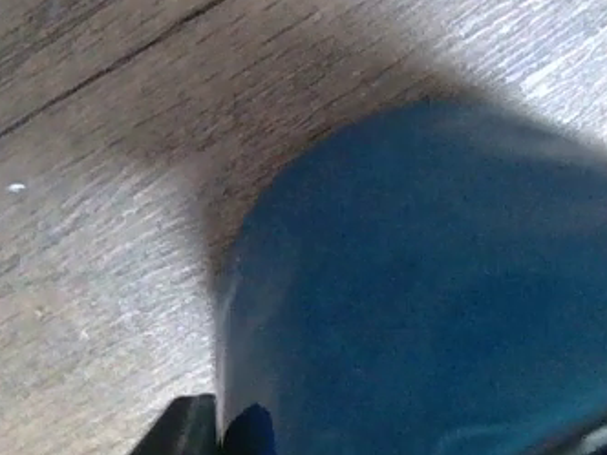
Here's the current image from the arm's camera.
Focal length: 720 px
Along the camera's viewing axis, pixel (191,284) is 14cm out.
The actual distance between pixel (282,48) and pixel (249,6) is close to 1cm.
Of pixel (249,6) and pixel (24,366), the camera is farther from pixel (24,366).
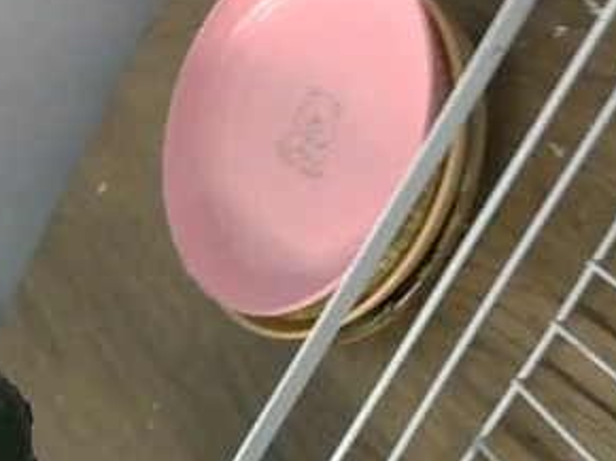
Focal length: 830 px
Along the camera's viewing axis, pixel (11,217) is 77cm out.
The actual distance between pixel (132,241) and pixel (158,234) is close to 3cm.
Of pixel (20,321) and pixel (260,64), the camera is farther from pixel (20,321).
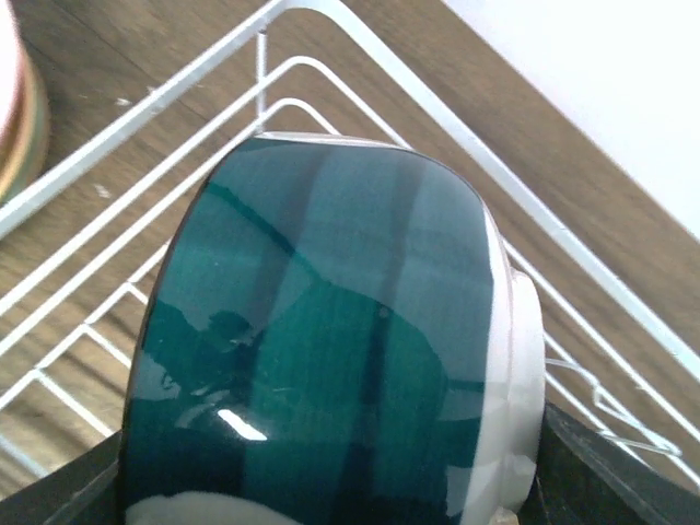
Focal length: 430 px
Along the camera's viewing axis, pixel (569,483) is 6cm out.
The actual distance between pixel (569,483) and pixel (282,67) is close to 22cm.
Of pixel (360,91) and pixel (543,415), the camera is farther from pixel (360,91).
